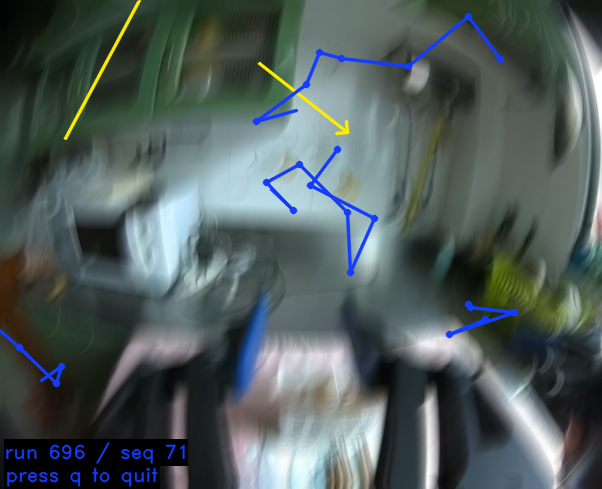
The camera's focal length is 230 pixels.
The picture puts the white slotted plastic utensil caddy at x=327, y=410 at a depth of 193 mm.
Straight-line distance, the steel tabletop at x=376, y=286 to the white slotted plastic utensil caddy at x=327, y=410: 598 mm.
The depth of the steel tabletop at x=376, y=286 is 748 mm.
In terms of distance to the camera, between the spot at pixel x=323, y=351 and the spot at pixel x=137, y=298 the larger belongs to the spot at pixel x=137, y=298.
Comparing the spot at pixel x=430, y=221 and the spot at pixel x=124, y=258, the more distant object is the spot at pixel x=430, y=221.
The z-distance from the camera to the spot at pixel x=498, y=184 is 796 mm.
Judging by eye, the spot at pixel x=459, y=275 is 855 mm from the camera.
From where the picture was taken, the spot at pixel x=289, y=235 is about 929 mm away.
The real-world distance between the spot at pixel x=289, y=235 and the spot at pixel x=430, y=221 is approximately 673 mm.
